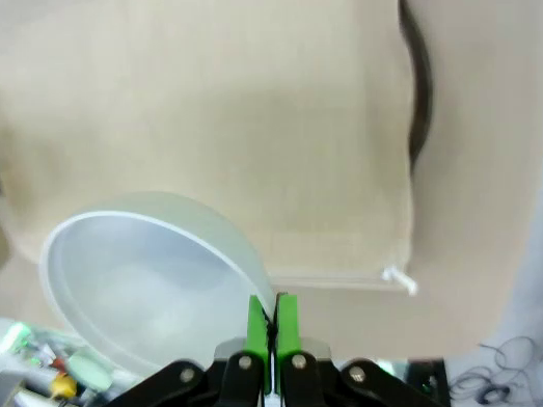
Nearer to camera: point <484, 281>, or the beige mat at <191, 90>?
beige mat at <191, 90>
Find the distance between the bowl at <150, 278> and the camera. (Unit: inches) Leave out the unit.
7.2
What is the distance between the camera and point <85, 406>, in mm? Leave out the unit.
837
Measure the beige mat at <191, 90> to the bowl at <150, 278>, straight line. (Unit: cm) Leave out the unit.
15.1
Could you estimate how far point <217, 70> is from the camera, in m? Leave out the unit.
0.261
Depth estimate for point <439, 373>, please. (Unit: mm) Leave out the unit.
1349
